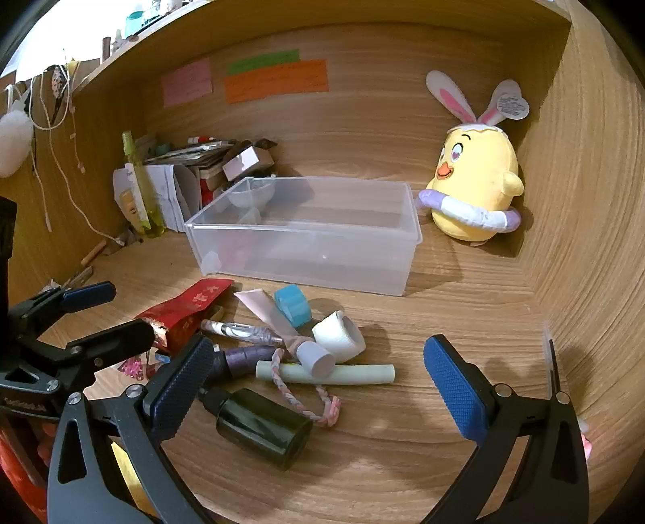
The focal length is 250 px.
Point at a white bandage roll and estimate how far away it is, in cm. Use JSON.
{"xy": [337, 333], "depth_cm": 18.0}
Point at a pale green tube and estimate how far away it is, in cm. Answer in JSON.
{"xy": [379, 373], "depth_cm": 17.6}
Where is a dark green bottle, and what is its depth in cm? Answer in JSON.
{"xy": [252, 421], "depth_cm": 12.8}
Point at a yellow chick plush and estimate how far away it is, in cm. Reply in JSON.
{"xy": [475, 182], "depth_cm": 25.4}
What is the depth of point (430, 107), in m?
0.329
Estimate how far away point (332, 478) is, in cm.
12.2
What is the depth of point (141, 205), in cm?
37.3
